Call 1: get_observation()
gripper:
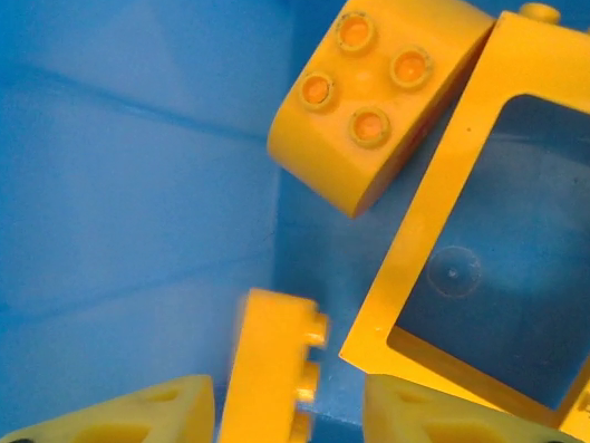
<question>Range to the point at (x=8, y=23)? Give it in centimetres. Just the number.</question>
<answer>6.8</answer>
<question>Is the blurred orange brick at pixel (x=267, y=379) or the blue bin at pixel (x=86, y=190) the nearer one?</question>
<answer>blue bin</answer>
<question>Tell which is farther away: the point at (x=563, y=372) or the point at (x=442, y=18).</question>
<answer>point at (x=563, y=372)</answer>
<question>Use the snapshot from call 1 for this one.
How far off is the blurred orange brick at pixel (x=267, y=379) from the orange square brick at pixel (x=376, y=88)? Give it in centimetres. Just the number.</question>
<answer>8.3</answer>
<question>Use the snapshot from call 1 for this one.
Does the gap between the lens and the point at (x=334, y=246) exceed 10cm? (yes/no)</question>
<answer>Yes.</answer>
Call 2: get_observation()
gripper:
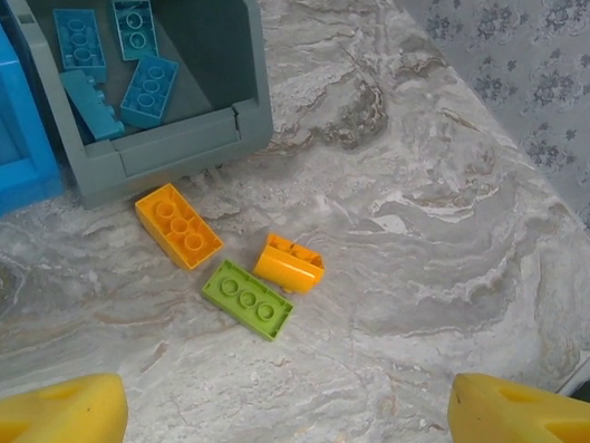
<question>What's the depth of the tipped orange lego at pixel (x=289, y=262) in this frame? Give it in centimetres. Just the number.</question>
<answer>31.7</answer>
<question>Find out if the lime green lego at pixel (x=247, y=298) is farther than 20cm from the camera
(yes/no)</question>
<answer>Yes.</answer>
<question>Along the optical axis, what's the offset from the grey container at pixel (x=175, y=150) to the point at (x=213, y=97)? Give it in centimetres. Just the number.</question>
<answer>8.1</answer>
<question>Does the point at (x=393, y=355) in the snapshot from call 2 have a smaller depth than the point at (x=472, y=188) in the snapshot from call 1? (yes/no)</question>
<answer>No.</answer>
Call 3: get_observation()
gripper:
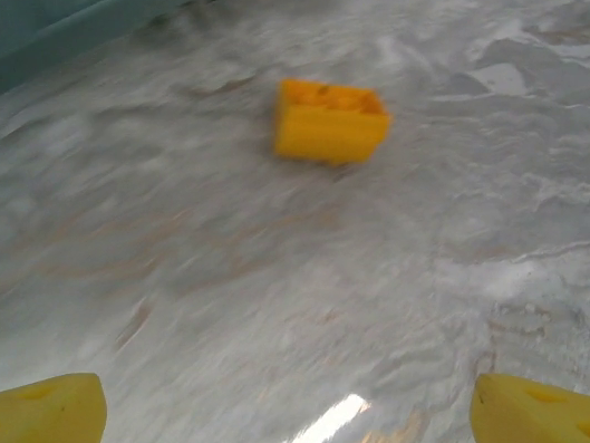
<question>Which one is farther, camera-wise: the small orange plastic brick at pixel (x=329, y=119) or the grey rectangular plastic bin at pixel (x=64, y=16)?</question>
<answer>small orange plastic brick</answer>
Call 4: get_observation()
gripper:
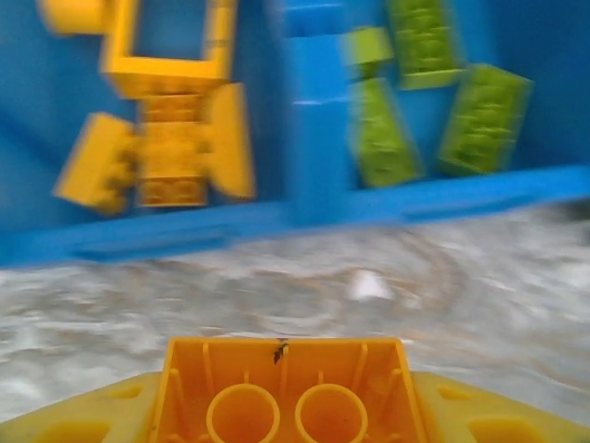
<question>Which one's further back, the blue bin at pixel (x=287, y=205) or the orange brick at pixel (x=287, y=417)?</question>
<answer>blue bin</answer>
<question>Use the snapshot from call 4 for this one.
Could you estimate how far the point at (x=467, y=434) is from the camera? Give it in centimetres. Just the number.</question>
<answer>6.5</answer>
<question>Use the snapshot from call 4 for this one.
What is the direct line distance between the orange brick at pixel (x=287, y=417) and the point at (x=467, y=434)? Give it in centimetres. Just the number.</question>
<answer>2.9</answer>
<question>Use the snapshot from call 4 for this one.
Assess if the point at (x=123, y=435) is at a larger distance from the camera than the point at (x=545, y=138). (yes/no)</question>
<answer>No.</answer>
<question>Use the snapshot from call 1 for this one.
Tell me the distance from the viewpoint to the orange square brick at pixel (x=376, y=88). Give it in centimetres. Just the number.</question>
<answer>10.7</answer>
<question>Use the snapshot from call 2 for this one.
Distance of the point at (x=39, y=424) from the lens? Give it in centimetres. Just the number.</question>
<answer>6.6</answer>
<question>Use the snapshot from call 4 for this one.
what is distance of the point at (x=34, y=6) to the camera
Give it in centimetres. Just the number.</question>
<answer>23.8</answer>
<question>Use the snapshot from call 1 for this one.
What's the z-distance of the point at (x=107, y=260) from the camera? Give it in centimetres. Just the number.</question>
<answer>9.4</answer>
